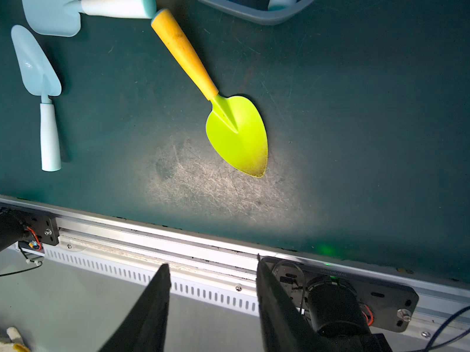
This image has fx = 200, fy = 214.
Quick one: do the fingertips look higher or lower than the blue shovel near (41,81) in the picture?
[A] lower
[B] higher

[A]

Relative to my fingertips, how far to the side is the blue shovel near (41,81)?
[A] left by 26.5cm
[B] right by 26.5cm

[A]

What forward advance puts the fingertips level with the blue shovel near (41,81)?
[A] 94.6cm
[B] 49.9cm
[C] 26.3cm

[C]

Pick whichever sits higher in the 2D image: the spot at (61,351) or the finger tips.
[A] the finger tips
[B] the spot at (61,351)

[A]

